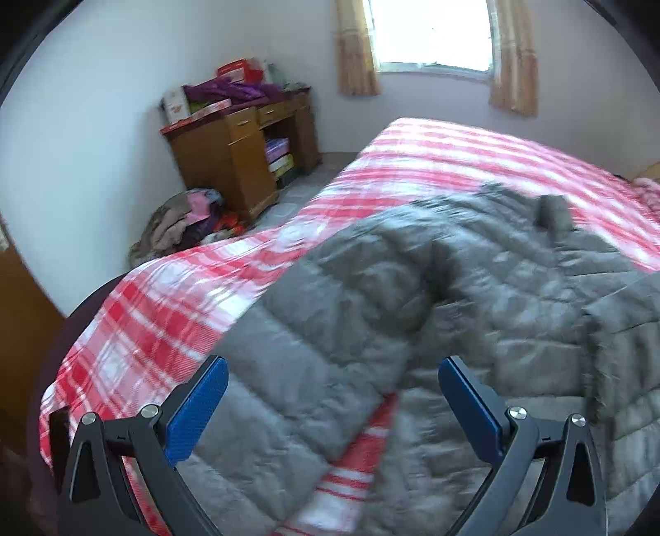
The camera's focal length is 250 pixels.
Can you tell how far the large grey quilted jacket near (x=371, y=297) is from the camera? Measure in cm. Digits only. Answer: 22.8
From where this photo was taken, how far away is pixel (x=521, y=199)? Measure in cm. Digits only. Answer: 32.5
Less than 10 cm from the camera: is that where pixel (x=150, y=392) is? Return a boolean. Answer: False
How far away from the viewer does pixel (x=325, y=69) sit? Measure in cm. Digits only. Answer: 156.7
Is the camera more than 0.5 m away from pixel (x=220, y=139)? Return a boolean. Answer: True
